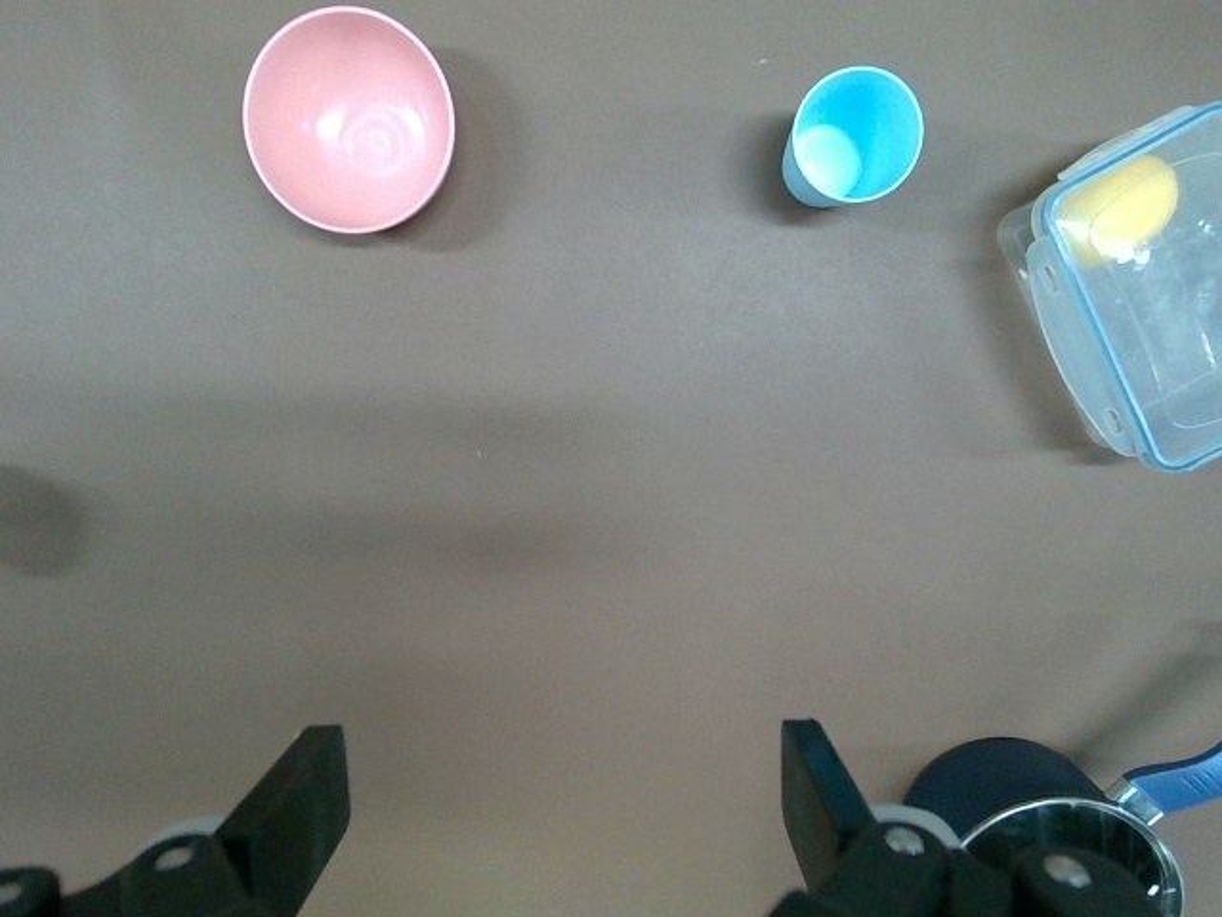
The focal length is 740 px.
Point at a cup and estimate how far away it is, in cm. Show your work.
Position in the image: (860, 125)
Edge pixels: (853, 67), (853, 203)
Apparent size = 203 − 67 = 136 px
Actual size ≈ 8.9 cm
Depth = focal length × actual size ÷ apparent size = 740 × 8.9 ÷ 136 = 48.4 cm
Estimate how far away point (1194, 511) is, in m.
0.542
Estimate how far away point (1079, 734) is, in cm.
57.6
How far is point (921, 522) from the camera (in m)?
0.548
